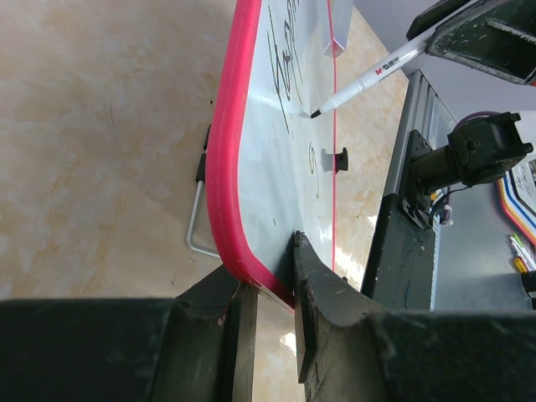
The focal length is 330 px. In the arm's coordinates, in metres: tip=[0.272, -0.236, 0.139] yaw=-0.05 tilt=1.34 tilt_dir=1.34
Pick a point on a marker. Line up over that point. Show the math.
Marker: pixel (369, 78)
Going straight down, the gripper lands at: (274, 243)
Gap right in the picture ~ 0.049 m
Gap up in the picture ~ 0.105 m
Picture right, in the arm's axes = (cos(yaw), sin(yaw)) = (cos(-0.05), sin(-0.05)) = (0.999, -0.050)
Picture up, in the arm's axes = (-sin(yaw), cos(yaw)) = (0.050, 0.999)
Move = gap right * picture right + gap up * picture up = 0.049 * (0.999, -0.050) + 0.105 * (0.050, 0.999) = (0.054, 0.102) m
Target = tip + move = (0.272, -0.236) + (0.054, 0.102) = (0.326, -0.134) m
Distance to move = sqrt(0.054**2 + 0.102**2) = 0.115 m
Lined up before moving (within 0.02 m)? 0.115 >= 0.02, so no
